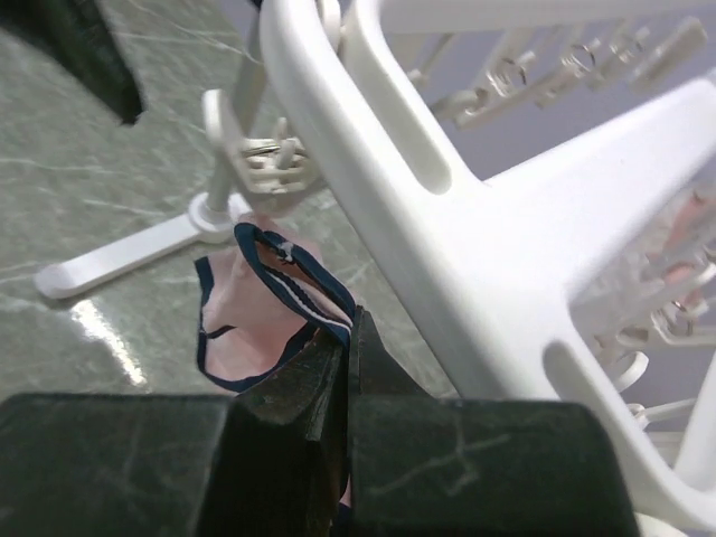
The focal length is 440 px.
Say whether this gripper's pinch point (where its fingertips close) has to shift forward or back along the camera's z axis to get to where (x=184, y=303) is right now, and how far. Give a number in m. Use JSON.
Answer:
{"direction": "forward", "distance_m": 0.332}

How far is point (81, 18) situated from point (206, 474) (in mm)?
100

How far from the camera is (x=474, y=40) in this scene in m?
0.47

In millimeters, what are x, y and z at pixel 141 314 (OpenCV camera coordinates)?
(-236, 51, 459)

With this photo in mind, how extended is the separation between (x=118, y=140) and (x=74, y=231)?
13.5 cm

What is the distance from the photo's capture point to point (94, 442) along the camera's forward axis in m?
0.03

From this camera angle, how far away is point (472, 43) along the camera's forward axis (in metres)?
0.47

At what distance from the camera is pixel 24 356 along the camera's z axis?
400mm

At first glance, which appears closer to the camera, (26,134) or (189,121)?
(26,134)

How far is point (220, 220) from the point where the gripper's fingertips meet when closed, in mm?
402

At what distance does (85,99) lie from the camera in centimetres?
54.1

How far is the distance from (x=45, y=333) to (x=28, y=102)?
0.29 m

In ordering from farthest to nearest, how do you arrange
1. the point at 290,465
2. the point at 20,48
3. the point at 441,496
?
the point at 20,48 → the point at 290,465 → the point at 441,496

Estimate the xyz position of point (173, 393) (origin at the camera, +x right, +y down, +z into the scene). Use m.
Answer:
(-0.193, 0.127, 0.438)

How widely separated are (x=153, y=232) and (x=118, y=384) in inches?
6.47

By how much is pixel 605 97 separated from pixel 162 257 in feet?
1.61

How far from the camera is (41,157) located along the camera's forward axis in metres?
0.49

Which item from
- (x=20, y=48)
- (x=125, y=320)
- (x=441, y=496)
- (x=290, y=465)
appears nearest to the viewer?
(x=441, y=496)

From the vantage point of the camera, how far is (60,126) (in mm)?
512

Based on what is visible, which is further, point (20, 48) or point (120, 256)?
point (20, 48)

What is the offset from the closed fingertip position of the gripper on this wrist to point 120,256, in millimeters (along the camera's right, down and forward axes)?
(-253, -29, 308)

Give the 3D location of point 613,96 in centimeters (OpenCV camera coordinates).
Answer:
(23.6, -16.2, 41.7)

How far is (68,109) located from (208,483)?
2.101 feet

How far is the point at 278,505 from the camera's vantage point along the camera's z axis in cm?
5.1

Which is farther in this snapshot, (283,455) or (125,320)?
(125,320)

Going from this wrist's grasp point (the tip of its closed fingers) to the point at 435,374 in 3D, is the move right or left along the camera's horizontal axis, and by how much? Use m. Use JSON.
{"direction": "right", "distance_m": 0.096}

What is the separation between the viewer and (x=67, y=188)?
48.4cm
